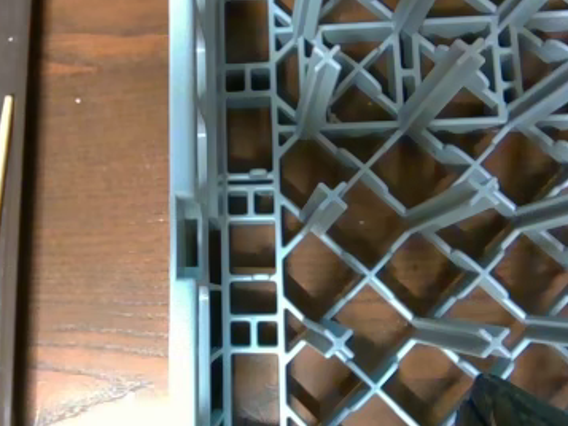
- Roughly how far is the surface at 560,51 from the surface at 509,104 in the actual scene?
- 3.6 cm
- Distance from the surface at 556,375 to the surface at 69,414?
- 25.1 cm
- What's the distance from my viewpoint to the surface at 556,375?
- 27.7 cm
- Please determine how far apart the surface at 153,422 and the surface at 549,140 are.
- 24.9 cm
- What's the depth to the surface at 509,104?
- 28.2 cm
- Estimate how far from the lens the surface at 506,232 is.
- 27.9 cm
